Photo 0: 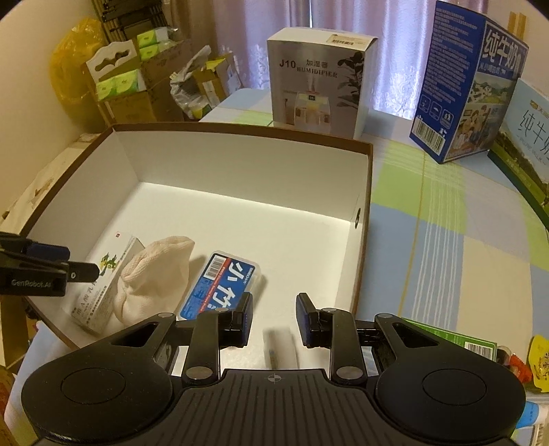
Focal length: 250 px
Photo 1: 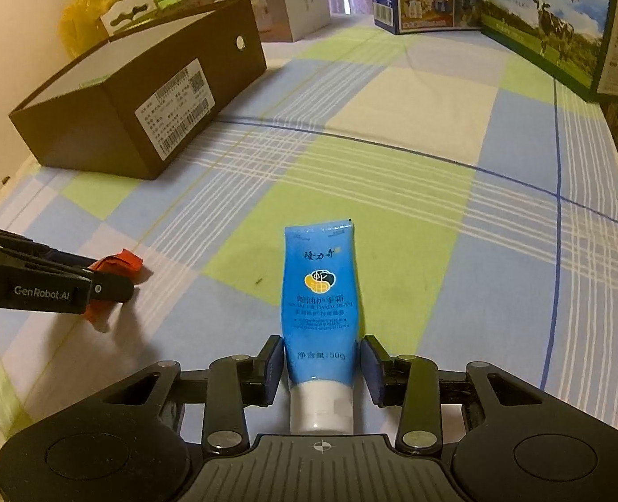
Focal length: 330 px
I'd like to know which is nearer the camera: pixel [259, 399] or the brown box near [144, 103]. Pixel [259, 399]
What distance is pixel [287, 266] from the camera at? 0.170 metres
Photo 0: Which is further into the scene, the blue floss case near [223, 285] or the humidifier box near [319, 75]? The humidifier box
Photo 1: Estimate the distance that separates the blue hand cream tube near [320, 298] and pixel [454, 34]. 0.548 metres
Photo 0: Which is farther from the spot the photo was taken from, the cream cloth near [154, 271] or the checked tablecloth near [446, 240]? The checked tablecloth
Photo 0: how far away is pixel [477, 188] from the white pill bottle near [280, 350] 0.400 metres
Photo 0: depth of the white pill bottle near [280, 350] 0.222 metres
